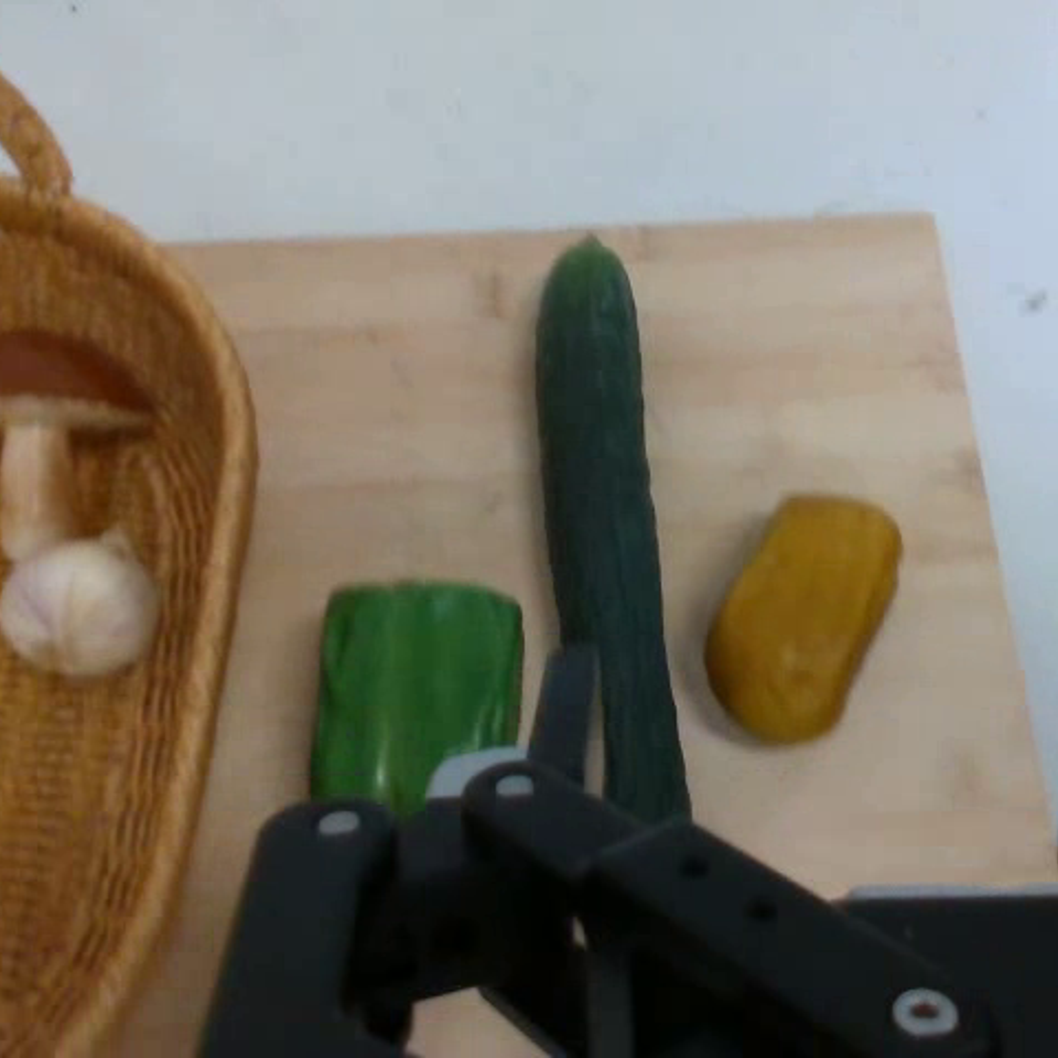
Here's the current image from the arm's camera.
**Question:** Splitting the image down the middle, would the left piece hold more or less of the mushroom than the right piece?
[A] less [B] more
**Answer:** [B]

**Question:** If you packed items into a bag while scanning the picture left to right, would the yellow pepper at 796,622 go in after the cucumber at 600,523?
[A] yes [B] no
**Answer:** [A]

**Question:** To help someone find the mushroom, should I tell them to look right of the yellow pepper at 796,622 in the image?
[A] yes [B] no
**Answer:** [B]

